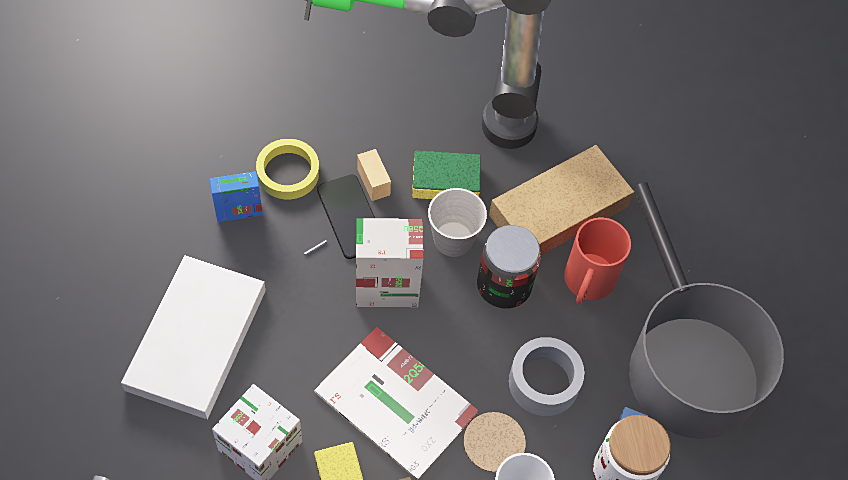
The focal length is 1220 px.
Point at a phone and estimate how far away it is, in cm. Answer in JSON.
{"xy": [345, 209], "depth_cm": 192.3}
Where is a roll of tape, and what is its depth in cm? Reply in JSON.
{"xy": [281, 149], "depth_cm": 196.5}
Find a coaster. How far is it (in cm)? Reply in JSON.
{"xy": [493, 440], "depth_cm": 175.7}
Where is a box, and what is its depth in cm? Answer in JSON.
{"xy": [388, 262], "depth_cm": 172.5}
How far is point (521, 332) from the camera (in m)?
1.85
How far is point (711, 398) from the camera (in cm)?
180.6
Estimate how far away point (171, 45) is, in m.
2.07
